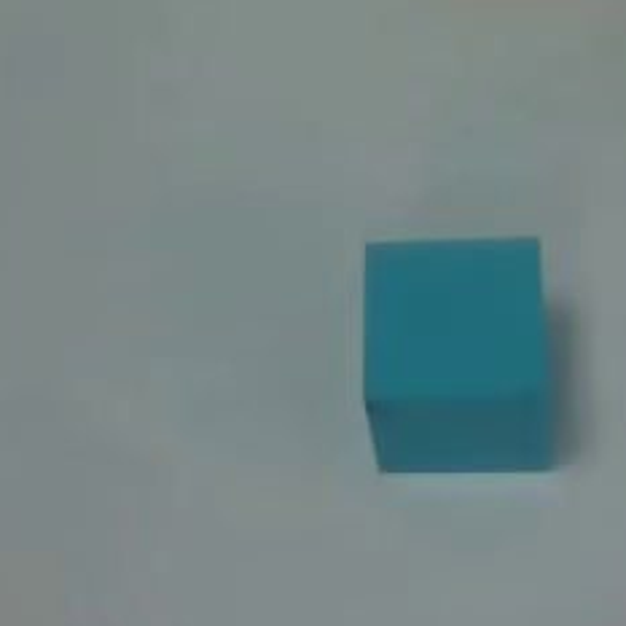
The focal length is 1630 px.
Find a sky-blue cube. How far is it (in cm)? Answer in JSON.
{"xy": [455, 331], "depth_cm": 36.0}
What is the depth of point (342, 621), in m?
0.362
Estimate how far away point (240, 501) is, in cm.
38.3
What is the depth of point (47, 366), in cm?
41.1
